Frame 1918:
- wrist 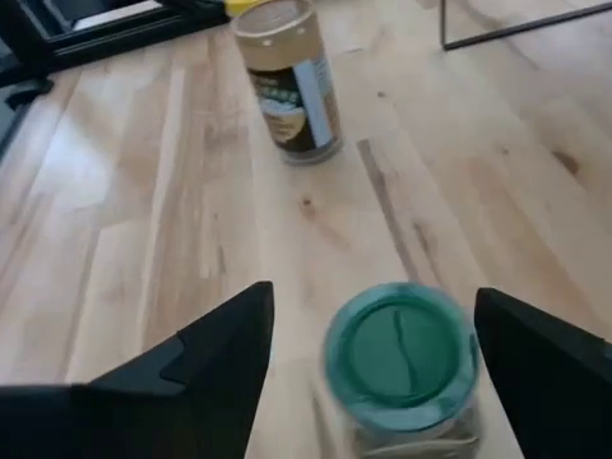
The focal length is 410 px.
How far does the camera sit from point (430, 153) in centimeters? The depth is 31.8 centimetres.
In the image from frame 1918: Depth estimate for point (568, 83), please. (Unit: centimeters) The camera is 33.3 centimetres from point (568, 83).
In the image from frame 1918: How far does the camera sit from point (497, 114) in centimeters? The camera is 32.9 centimetres from point (497, 114).
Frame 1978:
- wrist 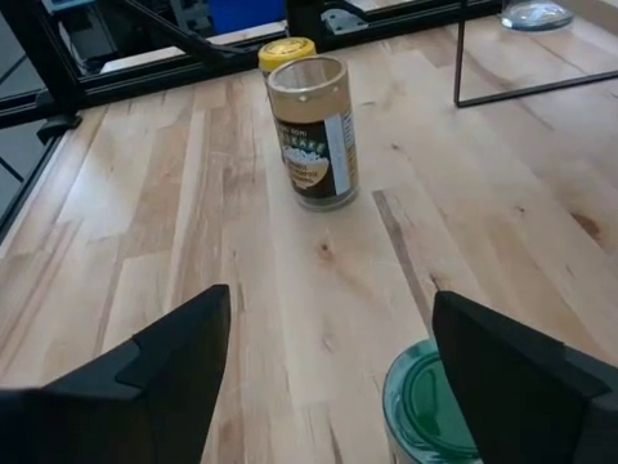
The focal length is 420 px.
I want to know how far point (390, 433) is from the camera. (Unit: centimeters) About 12.1 centimetres from the camera.
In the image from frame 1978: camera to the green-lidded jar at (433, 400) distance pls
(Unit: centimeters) Depth: 12.7 centimetres.
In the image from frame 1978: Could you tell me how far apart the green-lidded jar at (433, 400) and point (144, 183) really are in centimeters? Roughly 39.1 centimetres in a straight line.
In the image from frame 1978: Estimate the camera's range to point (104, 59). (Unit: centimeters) Around 250.3 centimetres.
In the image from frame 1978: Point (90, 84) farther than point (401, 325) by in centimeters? 35.6 centimetres farther.
